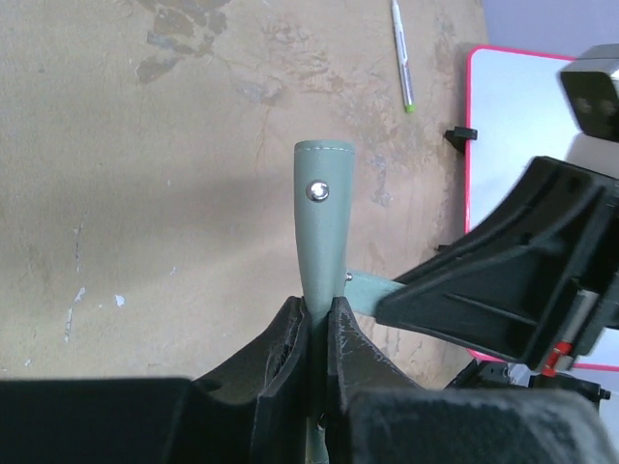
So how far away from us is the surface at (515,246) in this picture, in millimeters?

189 millimeters

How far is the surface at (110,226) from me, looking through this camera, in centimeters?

26.0 centimeters

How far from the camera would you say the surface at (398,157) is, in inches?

18.1 inches

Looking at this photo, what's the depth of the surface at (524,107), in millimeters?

533 millimeters

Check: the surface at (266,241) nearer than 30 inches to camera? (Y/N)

Y

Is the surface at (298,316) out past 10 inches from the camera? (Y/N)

N

